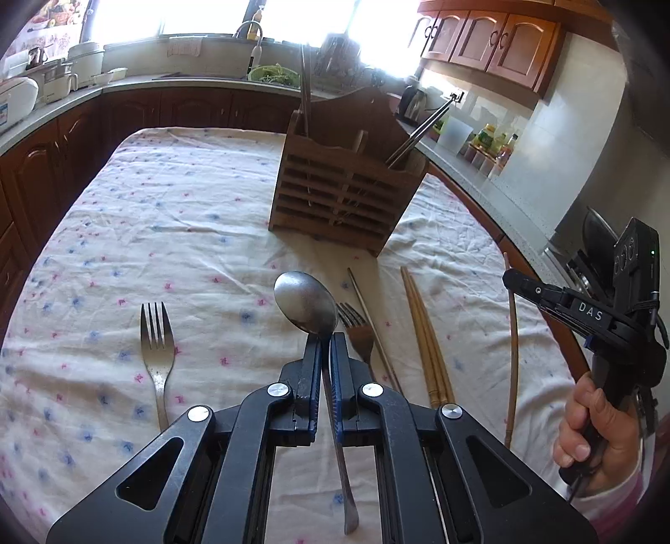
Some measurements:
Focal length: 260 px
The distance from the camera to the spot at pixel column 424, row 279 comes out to 32.1 centimeters.
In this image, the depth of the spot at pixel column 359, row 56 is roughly 112.9 centimeters.
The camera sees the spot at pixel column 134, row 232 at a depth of 22.7 centimeters.
